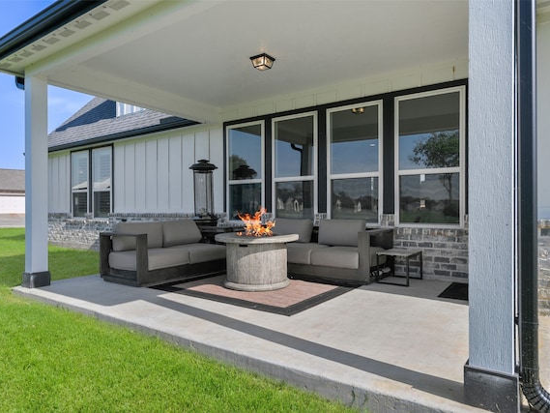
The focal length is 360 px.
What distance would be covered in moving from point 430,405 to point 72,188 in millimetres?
11736

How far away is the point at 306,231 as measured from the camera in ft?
19.6

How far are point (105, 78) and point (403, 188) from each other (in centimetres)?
515

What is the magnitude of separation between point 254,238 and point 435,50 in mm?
3503

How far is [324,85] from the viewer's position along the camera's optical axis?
6334 mm

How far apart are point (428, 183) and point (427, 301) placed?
6.87ft

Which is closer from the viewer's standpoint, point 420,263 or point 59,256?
point 420,263

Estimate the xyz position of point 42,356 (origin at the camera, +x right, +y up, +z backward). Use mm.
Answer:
(-1804, -1160, -2791)

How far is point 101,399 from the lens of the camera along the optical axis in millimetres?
2179

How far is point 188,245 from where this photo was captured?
6041mm

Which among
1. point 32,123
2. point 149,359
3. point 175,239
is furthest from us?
point 175,239

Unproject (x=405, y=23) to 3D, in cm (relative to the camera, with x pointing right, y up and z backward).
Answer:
(150, 210, -418)

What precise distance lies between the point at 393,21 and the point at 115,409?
14.7 feet

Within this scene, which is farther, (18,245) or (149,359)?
(18,245)

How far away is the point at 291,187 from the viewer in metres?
6.90

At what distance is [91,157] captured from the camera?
1067 centimetres

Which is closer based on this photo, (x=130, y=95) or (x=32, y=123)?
(x=32, y=123)

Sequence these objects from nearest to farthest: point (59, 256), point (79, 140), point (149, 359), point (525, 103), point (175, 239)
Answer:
1. point (525, 103)
2. point (149, 359)
3. point (175, 239)
4. point (59, 256)
5. point (79, 140)

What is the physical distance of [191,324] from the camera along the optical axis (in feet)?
10.6

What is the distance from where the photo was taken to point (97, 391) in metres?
2.28

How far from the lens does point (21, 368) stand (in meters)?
2.60

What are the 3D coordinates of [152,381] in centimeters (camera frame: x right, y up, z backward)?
(-81, -115, -237)

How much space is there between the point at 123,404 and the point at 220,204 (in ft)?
19.4
